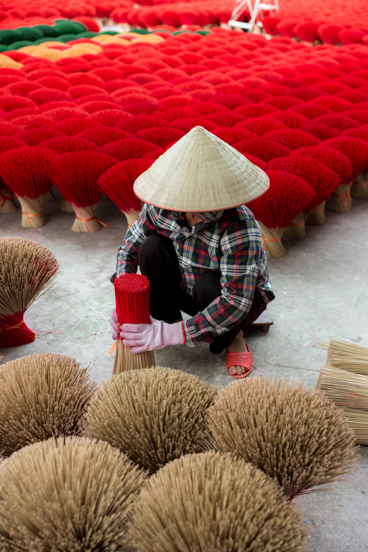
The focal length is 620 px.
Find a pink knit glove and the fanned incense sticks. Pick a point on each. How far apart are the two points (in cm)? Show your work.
Pink knit glove: at (152, 335), depth ≈ 200.8 cm
Fanned incense sticks: at (283, 433), depth ≈ 159.4 cm
Offset in the image plane ≈ 42.0 cm
Depth offset = 200.8 - 159.4 = 41.4 cm
Distance = √(offset in the image plane² + depth offset²) = √(42.0² + 41.4²) = 59.0 cm
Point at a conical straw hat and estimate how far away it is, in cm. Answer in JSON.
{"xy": [200, 176], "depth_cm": 189.5}
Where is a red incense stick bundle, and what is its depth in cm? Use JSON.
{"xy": [131, 315], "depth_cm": 196.2}
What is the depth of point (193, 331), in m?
2.077
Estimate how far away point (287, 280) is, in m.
2.907
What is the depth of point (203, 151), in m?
1.923
